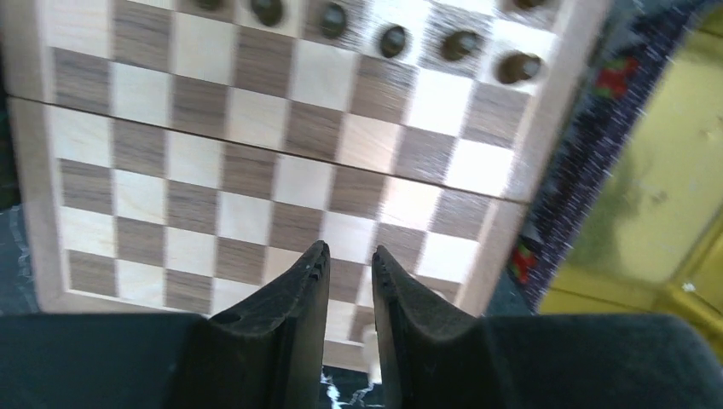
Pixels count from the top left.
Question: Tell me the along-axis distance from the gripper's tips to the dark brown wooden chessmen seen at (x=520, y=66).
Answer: 7.4 cm.

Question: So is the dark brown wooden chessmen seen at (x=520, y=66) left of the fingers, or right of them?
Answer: Confirmed: right.

